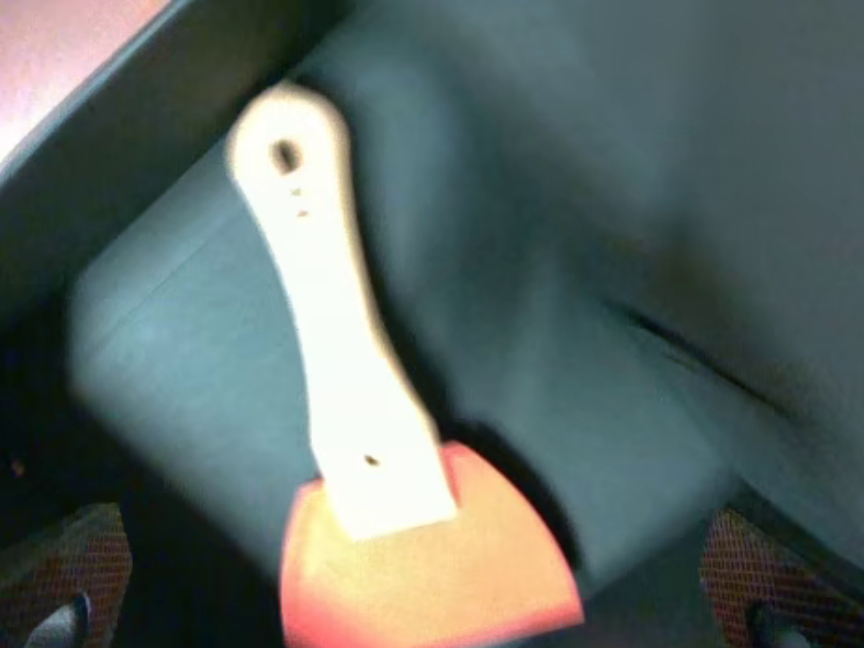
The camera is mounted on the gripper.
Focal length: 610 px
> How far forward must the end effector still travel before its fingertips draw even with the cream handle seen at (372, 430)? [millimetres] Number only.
82
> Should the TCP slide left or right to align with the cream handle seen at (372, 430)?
left
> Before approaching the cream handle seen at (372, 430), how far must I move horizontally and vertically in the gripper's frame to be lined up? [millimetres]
12 left, then 31 down
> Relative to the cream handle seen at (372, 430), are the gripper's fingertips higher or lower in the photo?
lower
